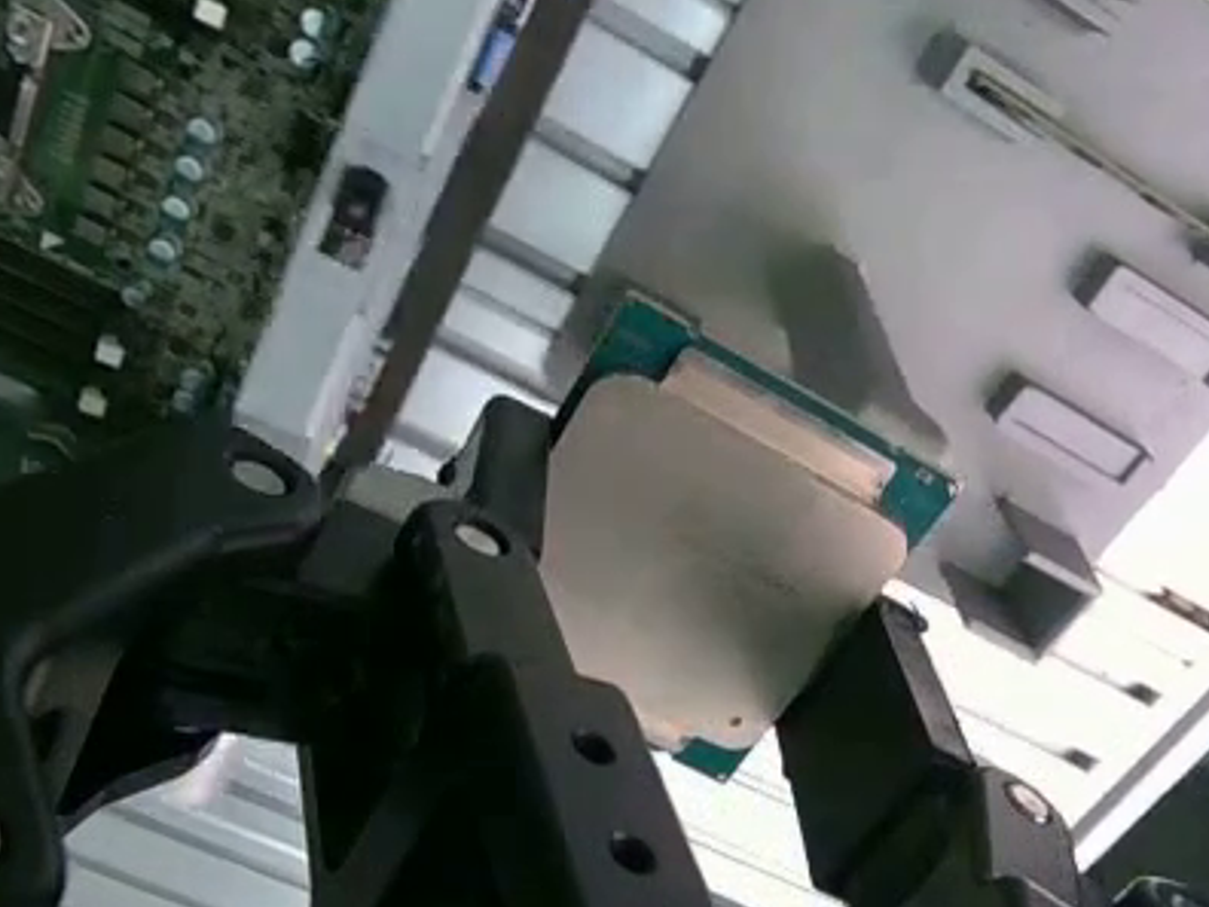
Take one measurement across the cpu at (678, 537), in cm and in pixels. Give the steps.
Actual size: about 4.1 cm
Edge pixels: (546, 461), (840, 631)
Size in pixels = sqrt((840 - 546)^2 + (631 - 461)^2) = 340 px
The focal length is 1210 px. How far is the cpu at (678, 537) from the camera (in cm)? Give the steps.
Depth = focal length * actual size / size in pixels = 1210 * 4.1 / 340 = 14.6 cm
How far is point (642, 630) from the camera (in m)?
0.148
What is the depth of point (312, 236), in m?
0.241
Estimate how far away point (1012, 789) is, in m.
0.120
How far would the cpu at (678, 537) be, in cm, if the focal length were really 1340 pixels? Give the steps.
Depth = focal length * actual size / size in pixels = 1340 * 4.1 / 340 = 16.2 cm
